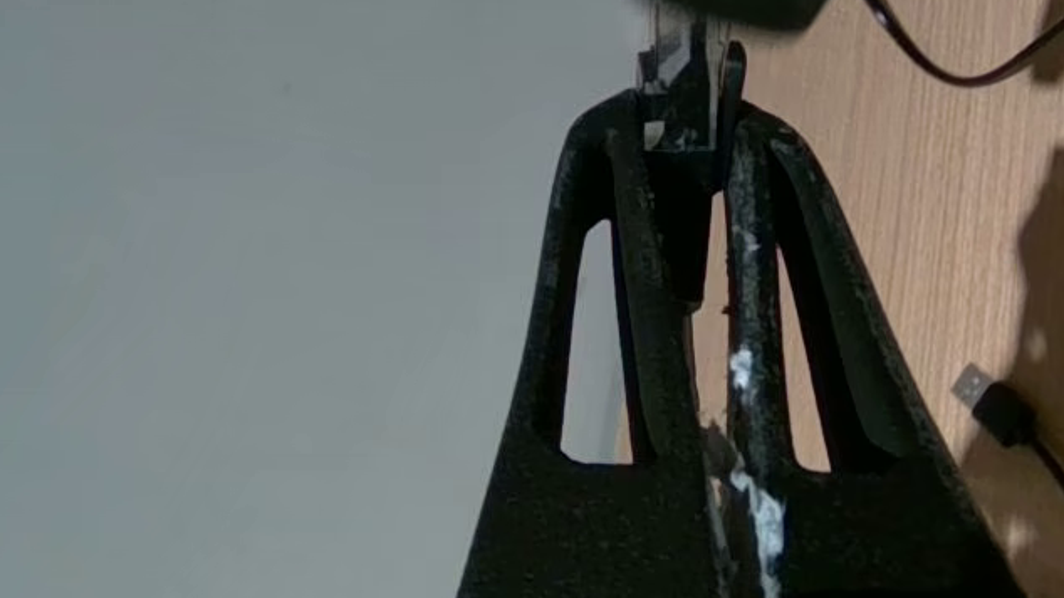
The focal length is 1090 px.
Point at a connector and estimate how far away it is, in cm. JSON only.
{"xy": [1001, 410], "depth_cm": 37.9}
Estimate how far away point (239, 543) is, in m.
0.443
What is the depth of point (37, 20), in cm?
40.7
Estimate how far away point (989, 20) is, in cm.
43.2
